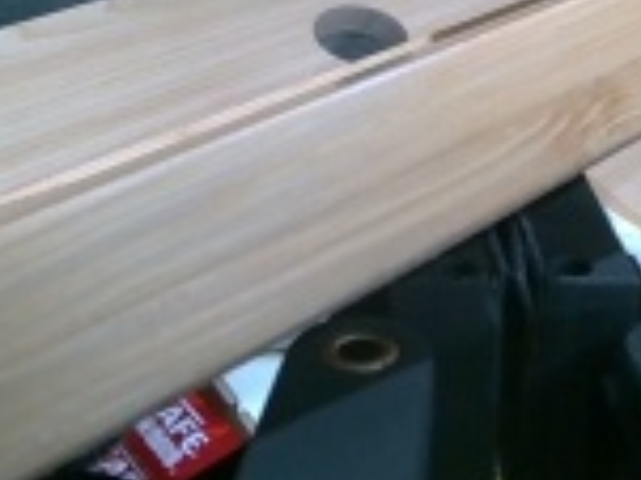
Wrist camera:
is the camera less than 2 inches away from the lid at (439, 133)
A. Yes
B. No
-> B
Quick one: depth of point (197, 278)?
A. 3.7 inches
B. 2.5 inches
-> B
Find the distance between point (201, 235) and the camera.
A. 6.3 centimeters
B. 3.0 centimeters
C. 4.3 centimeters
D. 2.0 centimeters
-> A
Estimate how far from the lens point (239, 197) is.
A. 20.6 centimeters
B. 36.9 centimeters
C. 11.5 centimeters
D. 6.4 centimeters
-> D
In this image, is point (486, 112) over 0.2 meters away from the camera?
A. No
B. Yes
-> A
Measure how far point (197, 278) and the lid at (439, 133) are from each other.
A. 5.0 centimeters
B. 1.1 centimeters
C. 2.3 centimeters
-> C
